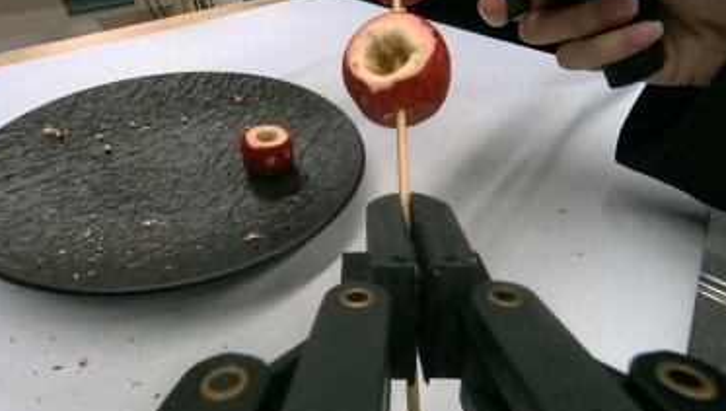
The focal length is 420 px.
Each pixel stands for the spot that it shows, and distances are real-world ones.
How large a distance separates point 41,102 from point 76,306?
0.694 ft

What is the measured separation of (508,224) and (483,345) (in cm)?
18.6

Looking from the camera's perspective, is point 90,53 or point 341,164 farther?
point 90,53

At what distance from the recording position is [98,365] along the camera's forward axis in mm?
160

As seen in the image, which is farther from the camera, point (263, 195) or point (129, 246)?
point (263, 195)

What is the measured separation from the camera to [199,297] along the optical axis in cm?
18.8

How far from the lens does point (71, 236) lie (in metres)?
0.190

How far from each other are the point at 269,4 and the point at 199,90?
1.001 ft

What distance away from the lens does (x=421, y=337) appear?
85 mm

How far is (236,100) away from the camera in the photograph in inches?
11.86

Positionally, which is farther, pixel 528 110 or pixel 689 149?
pixel 528 110

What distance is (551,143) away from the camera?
31.6 centimetres

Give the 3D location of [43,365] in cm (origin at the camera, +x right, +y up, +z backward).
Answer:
(-12.1, -6.1, -15.8)

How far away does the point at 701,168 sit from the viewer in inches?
9.04

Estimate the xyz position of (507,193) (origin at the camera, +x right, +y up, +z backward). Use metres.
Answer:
(0.089, 0.007, -0.263)

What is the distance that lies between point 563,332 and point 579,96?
382 millimetres

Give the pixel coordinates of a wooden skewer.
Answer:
(403, 156)

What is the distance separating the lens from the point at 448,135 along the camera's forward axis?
31.5 cm
